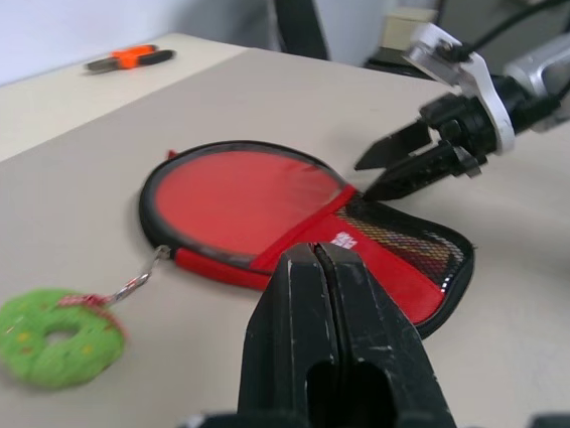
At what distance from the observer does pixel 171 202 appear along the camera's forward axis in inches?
13.64

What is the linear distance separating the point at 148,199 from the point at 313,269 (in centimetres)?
30.0

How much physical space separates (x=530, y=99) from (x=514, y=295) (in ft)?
0.50

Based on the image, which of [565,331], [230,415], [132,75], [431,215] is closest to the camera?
[230,415]

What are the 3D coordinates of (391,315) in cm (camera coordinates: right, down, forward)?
(1.8, 1.8, 6.8)

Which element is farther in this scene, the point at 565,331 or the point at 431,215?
the point at 431,215

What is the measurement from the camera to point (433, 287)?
0.916 feet

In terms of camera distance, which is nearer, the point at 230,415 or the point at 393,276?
the point at 230,415

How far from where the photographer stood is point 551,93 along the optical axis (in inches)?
11.96

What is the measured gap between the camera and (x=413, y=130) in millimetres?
371

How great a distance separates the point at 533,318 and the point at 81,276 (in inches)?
12.95

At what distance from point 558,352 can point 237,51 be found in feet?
2.44

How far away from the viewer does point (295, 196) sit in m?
0.37

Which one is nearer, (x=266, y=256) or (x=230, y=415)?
(x=230, y=415)

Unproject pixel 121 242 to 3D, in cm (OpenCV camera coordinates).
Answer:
(-13.4, 2.3, 32.1)

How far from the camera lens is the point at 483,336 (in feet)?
0.87

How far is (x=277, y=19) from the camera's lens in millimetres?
861

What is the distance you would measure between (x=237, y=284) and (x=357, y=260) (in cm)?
21.6

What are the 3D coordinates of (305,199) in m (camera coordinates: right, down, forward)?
(0.019, -0.013, 0.364)

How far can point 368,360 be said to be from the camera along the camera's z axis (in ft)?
0.20

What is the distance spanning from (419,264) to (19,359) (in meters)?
0.27

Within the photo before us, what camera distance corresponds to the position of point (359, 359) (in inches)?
2.36

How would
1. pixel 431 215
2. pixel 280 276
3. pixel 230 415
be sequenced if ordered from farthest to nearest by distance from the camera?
pixel 431 215
pixel 280 276
pixel 230 415
